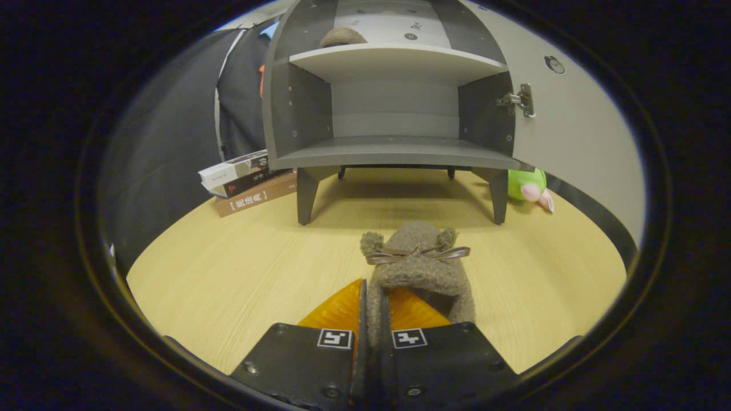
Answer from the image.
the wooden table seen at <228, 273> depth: 19.0 cm
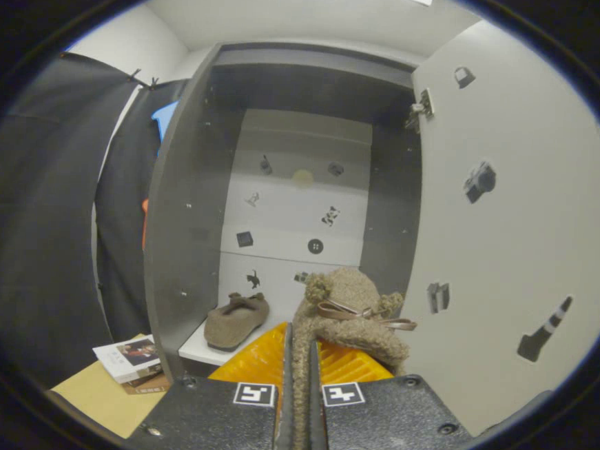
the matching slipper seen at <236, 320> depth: 32.8 cm
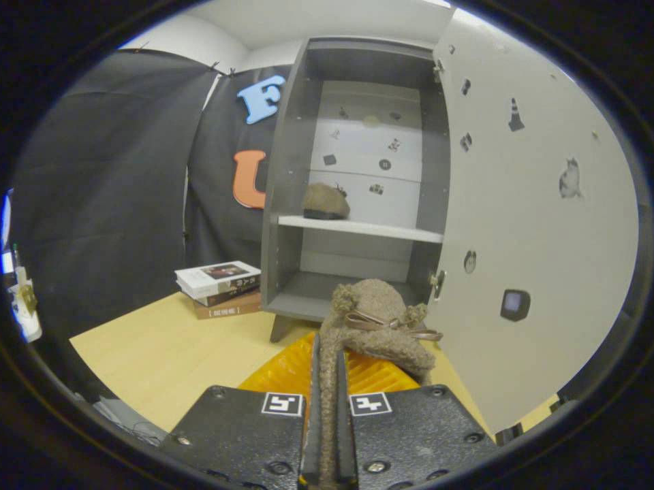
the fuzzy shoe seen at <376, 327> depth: 12.4 cm
